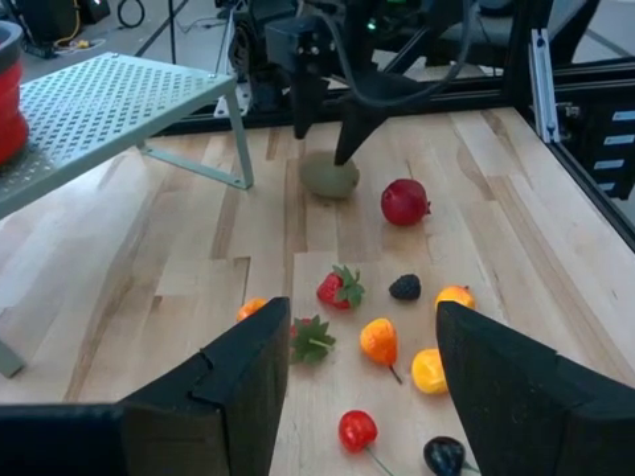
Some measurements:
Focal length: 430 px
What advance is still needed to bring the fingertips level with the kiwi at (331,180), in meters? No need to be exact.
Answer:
0.37 m ahead.
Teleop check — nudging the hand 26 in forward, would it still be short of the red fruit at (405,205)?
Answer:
No
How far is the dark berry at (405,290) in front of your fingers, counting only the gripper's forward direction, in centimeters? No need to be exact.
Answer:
Something like 23 cm.
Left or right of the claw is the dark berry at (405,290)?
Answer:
Right.
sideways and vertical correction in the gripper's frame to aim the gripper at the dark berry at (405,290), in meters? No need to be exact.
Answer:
The gripper should go 0.06 m right and 0.11 m down.
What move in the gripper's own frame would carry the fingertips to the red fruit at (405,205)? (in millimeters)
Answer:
The fingertips will meet the red fruit at (405,205) after a gripper-frame move of 68 mm right, 55 mm down and 314 mm forward.
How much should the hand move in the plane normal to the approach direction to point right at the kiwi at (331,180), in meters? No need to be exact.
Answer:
To center the kiwi at (331,180) on the tool axis, the gripper moves 0.01 m left and 0.04 m down.
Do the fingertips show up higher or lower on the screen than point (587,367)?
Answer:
The fingertips are higher in the image.
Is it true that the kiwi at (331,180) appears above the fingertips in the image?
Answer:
Yes.
